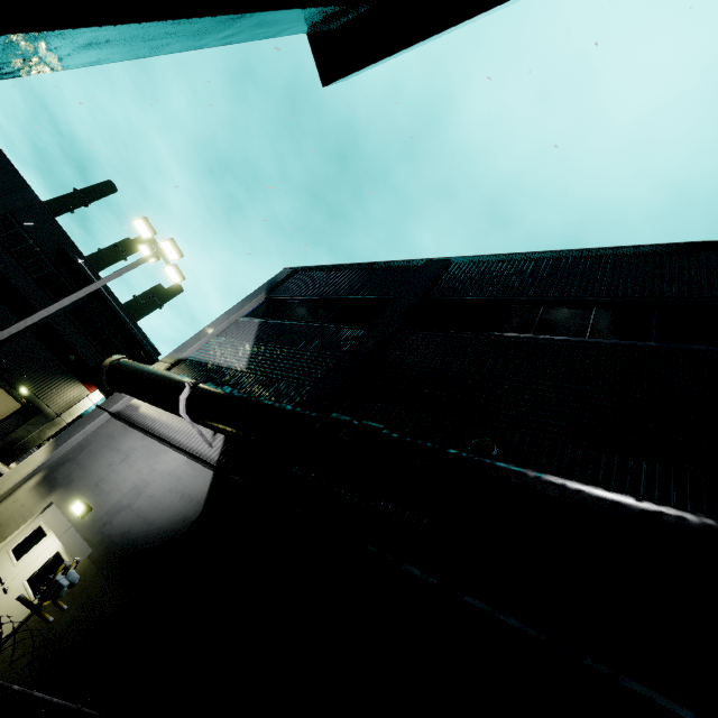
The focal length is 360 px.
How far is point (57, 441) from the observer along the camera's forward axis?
37.1 feet

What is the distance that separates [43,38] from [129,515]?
332 inches

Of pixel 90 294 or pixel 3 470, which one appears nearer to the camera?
pixel 3 470

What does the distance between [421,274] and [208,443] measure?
8.65 metres

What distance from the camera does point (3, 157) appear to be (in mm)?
27422

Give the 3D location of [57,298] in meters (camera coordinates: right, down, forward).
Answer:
(-26.00, -5.18, 30.98)

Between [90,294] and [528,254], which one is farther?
[90,294]

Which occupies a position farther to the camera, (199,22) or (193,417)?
(193,417)

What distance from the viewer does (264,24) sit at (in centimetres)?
420

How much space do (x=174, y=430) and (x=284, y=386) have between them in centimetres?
334

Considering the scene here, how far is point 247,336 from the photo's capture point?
537 inches

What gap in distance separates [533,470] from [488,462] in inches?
20.0

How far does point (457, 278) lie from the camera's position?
472 inches

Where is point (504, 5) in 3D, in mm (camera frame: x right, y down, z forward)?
(1927, -4695, 4762)

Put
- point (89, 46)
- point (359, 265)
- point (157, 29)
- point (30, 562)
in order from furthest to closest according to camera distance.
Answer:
point (359, 265), point (30, 562), point (157, 29), point (89, 46)

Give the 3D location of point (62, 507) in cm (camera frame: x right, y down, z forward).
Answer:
(-741, 371, 896)

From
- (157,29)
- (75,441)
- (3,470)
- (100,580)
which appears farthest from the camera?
(3,470)

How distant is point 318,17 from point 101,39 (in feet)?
10.2

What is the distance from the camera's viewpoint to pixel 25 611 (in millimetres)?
6930

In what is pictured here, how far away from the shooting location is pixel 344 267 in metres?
15.9

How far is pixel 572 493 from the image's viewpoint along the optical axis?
3.87 meters

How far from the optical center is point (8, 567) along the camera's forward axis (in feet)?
26.3

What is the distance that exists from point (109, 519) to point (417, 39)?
10.9 meters
